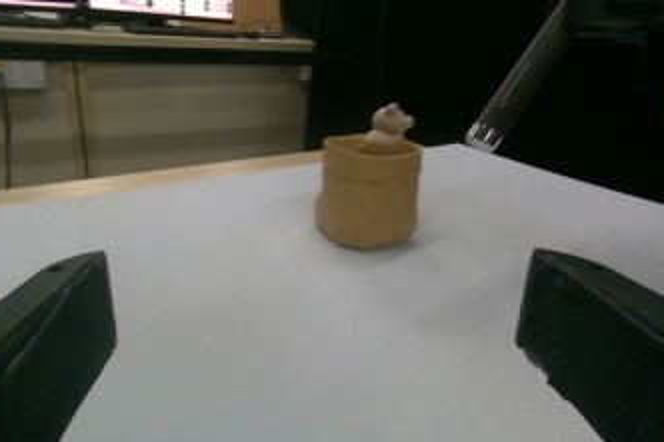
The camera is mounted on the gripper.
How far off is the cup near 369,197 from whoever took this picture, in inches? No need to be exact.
About 13 in.
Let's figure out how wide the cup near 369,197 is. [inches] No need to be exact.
About 3 in.
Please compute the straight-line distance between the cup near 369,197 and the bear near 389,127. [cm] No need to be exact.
About 7 cm.
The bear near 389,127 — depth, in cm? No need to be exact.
About 35 cm.
